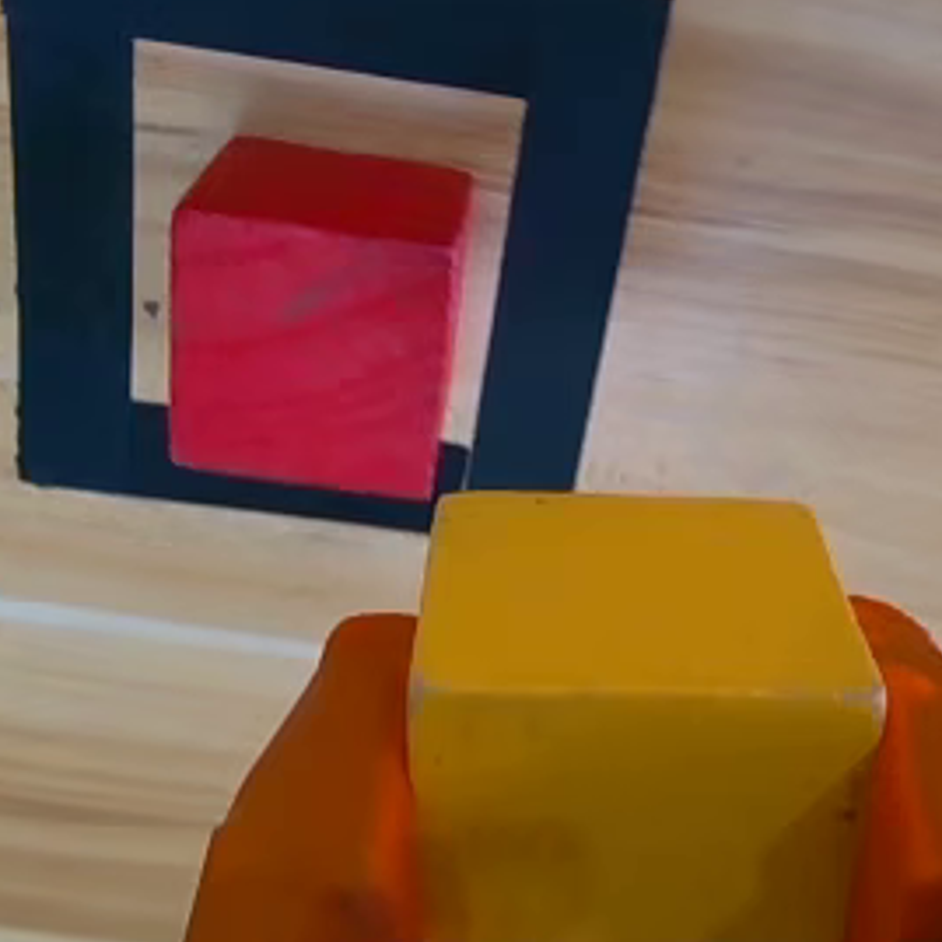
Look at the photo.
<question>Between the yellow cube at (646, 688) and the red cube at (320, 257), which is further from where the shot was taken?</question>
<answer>The red cube is further.</answer>
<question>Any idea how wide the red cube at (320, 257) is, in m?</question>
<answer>Looks like 0.040 meters.</answer>
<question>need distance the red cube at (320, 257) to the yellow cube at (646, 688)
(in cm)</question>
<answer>Approximately 9.8 centimeters.</answer>
